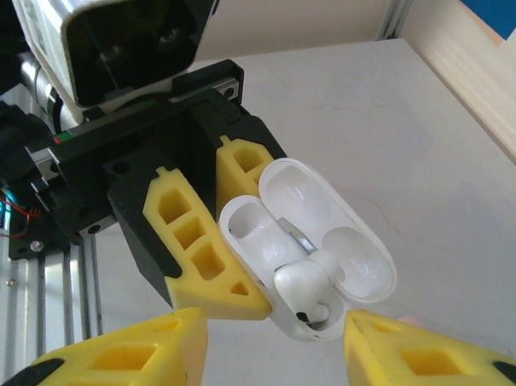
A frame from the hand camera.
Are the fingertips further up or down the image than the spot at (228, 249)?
In the image, the fingertips appear further down.

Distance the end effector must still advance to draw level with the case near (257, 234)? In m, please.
Roughly 0.030m.

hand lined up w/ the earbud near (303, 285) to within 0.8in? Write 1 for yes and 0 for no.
1

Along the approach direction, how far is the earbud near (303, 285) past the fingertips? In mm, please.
Around 11mm forward.

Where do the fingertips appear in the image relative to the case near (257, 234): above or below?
In the image, the fingertips are below the case near (257, 234).

